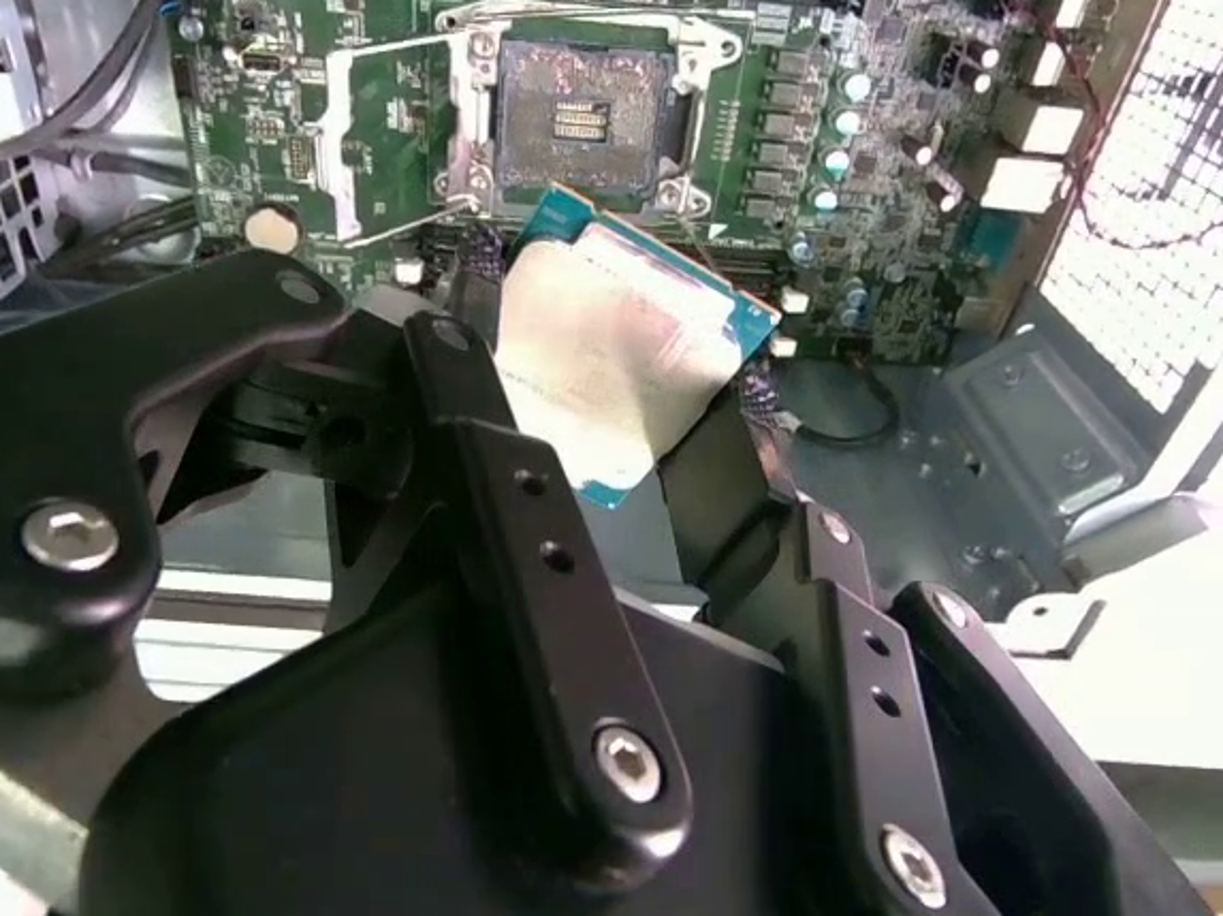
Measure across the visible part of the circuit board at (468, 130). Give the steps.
Actual span: about 28.6 cm
Opposite edges: (186, 130), (989, 130)
Apparent span = 989 - 186 = 803 px
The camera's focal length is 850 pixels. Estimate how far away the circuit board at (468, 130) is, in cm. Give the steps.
Depth = focal length * actual span / apparent span = 850 * 28.6 / 803 = 30.3 cm
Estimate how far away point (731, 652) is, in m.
0.090
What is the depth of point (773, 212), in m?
0.312
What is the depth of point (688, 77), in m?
0.287
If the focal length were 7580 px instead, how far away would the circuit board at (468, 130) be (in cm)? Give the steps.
Depth = focal length * actual span / apparent span = 7580 * 28.6 / 803 = 270.0 cm
